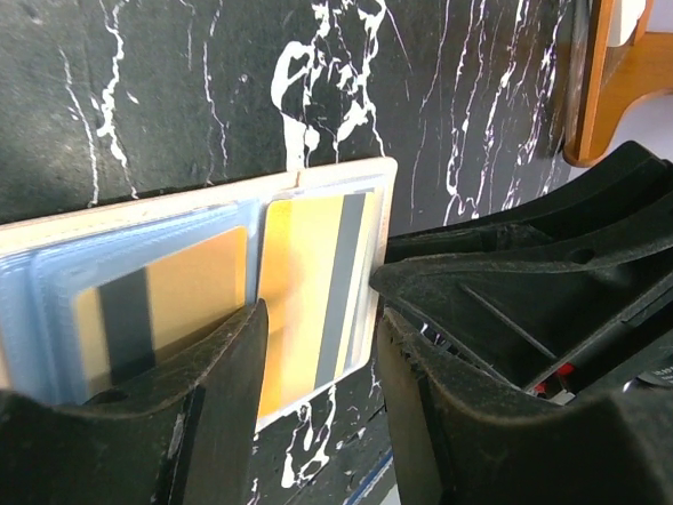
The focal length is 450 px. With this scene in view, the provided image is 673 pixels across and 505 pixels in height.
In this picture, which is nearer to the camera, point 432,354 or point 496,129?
point 432,354

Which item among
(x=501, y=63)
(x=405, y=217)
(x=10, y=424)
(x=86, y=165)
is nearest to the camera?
(x=10, y=424)

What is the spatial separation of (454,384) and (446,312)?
11.1 cm

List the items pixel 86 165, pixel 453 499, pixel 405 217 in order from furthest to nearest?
pixel 405 217 → pixel 86 165 → pixel 453 499

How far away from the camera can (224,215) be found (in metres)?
0.126

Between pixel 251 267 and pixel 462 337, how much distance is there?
0.337 feet

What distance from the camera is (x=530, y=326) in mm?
184

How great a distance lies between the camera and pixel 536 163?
0.422 meters

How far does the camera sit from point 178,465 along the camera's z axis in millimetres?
64

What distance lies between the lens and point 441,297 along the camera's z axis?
0.619 feet

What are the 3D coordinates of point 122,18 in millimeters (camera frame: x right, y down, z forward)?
(-44, -48, 91)

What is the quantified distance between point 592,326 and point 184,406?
0.158 m

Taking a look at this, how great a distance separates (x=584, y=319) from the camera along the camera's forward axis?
0.175m

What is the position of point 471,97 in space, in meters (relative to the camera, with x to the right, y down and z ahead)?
(0.074, -0.085, 0.249)

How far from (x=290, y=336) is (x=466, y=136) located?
16.4 cm

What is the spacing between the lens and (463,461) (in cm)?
5.7

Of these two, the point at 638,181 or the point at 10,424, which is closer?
the point at 10,424

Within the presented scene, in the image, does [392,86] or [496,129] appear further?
[496,129]

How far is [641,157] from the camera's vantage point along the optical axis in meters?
0.182

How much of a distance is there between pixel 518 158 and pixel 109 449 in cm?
37.4

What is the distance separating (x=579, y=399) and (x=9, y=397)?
19.8cm

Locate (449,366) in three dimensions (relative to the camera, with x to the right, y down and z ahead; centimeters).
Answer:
(2.4, 2.4, 9.4)

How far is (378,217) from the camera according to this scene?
189 mm
